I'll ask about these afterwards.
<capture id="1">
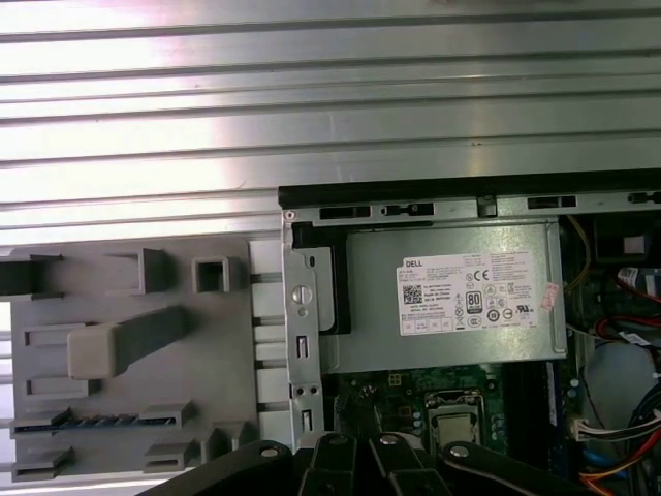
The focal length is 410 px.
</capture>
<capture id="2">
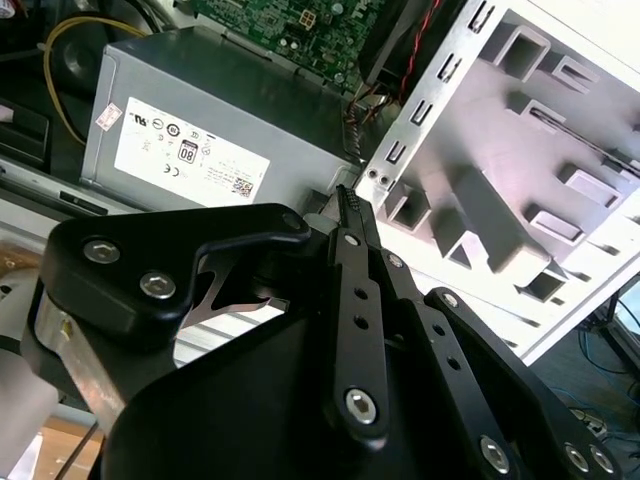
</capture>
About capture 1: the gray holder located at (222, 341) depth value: 14.7 in
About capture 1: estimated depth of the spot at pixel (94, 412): 14.5 in
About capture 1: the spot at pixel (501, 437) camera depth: 14.2 in
